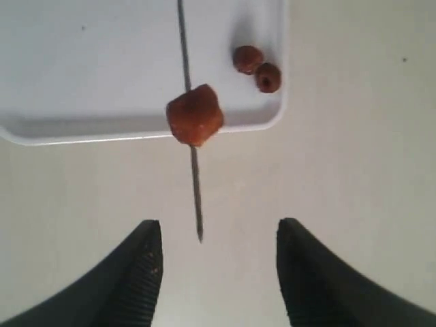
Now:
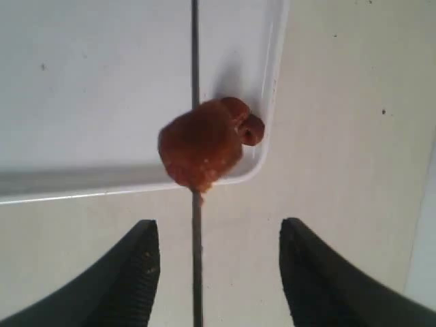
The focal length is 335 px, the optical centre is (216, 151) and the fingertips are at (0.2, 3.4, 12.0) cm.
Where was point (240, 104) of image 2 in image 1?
[255, 52]
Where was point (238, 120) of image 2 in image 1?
[254, 66]
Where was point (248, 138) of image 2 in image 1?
[266, 86]
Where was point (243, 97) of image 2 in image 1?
[258, 44]
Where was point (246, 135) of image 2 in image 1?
[264, 83]
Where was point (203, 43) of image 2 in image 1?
out of view
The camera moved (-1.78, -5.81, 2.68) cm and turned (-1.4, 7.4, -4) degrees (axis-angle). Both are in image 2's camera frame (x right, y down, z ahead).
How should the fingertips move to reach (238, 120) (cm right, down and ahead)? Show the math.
Match in image 1: (254, 66)
Lens distortion: small
Corrected for the turn = (254, 66) rotated by (1.4, -7.4, 4) degrees = (217, 59)
Parallax in y = 59 - 120 = -61 px
Pixels from centre = 59 - 151 = -92 px
Depth = (focal length * move down - pixels from centre * move ahead) / parallax = (335 * (-5.81) - (-92) * 2.68) / (-61) = (-1946.35 - (-246.56)) / (-61) = -1699.79 / (-61) = 27.9 cm
Right of the camera = (x - centre x) * depth / focal length = (238 - 216) * 27.9 / 335 = 1.8 cm
Down from the camera = (y - centre y) * depth / focal length = (120 - 151) * 27.9 / 335 = -2.6 cm
From the fingertips = (right, down, depth) - fingertips = (1.8, -2.6, 27.9) - (0.2, 3.4, 12.0) = (1.6, -6.0, 15.9) cm
Between the fingers? no
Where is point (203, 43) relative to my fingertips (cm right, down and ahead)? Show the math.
Match in image 1: out of view, so can't triangulate
Depth by eye ~ 26.5 cm
Right of the camera = (x - centre x) * depth / focal length = (203 - 216) * 26.5 / 335 = -1.0 cm
Down from the camera = (y - centre y) * depth / focal length = (43 - 151) * 26.5 / 335 = -8.5 cm
From the fingertips = (right, down, depth) - fingertips = (-1.0, -8.5, 26.5) - (0.2, 3.4, 12.0) = (-1.2, -11.9, 14.5) cm
Between the fingers? no
